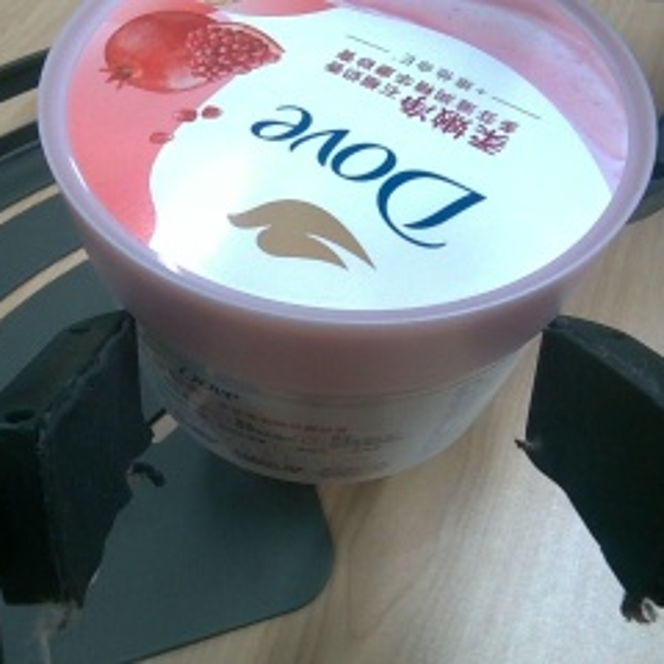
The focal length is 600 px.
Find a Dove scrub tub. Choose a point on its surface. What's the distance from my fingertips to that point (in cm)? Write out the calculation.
Where the fingertips would meet: pixel (333, 372), depth ≈ 11.4 cm
Dove scrub tub: pixel (352, 170), depth ≈ 7.6 cm
Ahead = object depth − fingertip depth = 7.6 − 11.4 = -3.8 cm
Right of the fingertips ≈ -0.1 cm
Down from the fingertips ≈ -2.8 cm
Total distance = √(ahead² + right² + down²) = √((-3.8)² + (-0.1)² + (-2.8)²) = 4.7 cm
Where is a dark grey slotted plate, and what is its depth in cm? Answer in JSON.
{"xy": [219, 546], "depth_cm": 17.1}
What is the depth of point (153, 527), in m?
0.17
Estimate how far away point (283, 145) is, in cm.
7.8
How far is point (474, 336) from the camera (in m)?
0.07
